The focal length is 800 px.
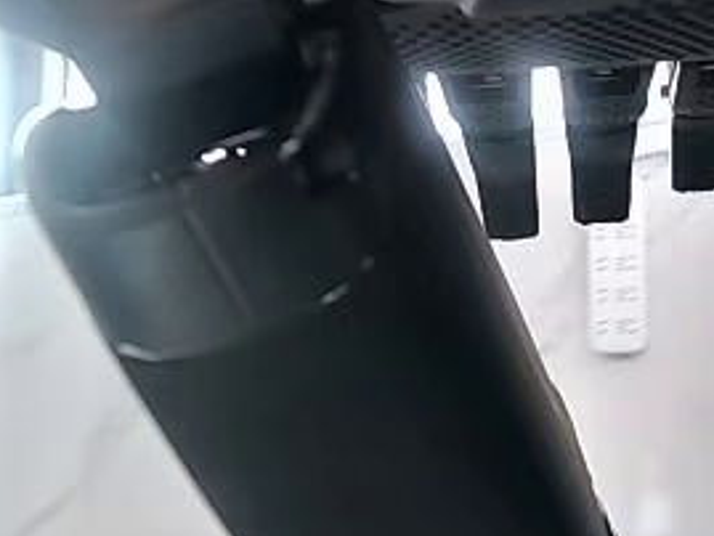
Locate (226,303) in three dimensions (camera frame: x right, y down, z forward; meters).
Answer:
(-0.010, 0.003, 0.064)

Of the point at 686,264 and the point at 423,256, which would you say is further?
the point at 686,264

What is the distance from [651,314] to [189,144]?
0.907m

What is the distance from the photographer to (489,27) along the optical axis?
0.243ft

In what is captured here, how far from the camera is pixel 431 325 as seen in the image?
0.221 ft

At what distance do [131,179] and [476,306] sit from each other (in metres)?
0.030

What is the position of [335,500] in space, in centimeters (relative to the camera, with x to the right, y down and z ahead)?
(-0.2, 2.1, 7.3)

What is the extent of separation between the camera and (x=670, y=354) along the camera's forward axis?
87.5 cm

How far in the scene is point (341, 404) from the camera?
6.8 cm

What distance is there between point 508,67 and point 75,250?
0.050m

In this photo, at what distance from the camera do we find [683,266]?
89.1 centimetres

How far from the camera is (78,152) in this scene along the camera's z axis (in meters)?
0.065

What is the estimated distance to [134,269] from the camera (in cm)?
6.4

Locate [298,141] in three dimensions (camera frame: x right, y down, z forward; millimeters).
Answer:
(-4, -9, 60)

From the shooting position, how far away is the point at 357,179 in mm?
62

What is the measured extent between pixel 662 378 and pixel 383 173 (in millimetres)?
892

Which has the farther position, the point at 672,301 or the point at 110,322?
the point at 672,301

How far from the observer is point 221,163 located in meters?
0.060

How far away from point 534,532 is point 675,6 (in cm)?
5.1

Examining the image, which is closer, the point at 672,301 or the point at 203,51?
the point at 203,51
